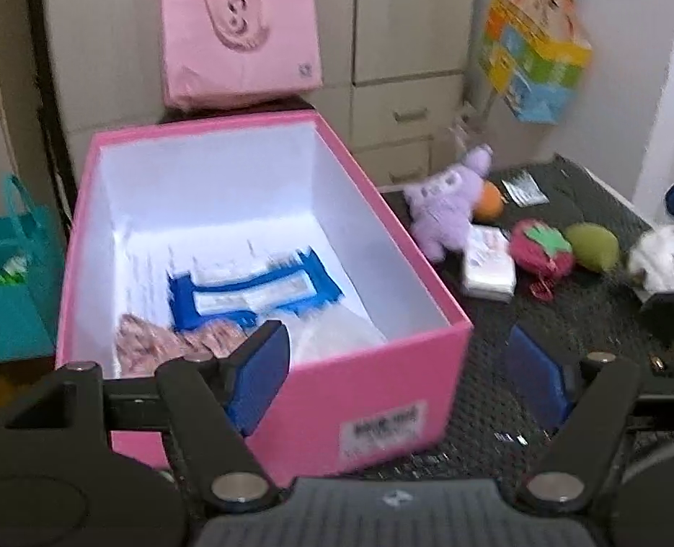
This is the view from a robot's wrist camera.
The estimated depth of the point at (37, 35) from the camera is 0.97 m.
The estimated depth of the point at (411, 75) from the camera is 1.32 m.
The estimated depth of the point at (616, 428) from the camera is 0.07 m.
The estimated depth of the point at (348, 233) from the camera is 0.43 m.
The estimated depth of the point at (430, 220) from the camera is 0.48 m.
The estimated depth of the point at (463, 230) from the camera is 0.47 m.
